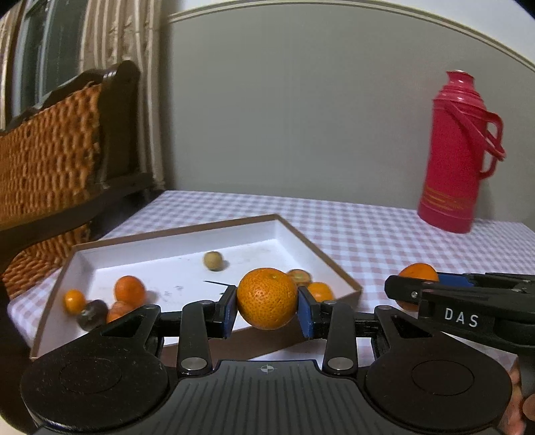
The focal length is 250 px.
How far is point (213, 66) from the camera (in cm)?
55.9
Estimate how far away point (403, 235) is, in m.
0.442
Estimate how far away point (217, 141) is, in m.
0.646
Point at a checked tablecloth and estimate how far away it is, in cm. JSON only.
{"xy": [384, 241], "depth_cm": 42.1}
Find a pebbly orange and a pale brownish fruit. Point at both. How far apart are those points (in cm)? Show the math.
Pebbly orange: pixel (267, 298), depth ≈ 12.9 cm
Pale brownish fruit: pixel (213, 260), depth ≈ 32.4 cm
Offset in the image plane ≈ 7.2 cm
Depth offset = 32.4 − 12.9 = 19.5 cm
Distance = √(offset in the image plane² + depth offset²) = √(7.2² + 19.5²) = 20.8 cm
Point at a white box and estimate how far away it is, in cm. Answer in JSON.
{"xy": [291, 234], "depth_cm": 36.7}
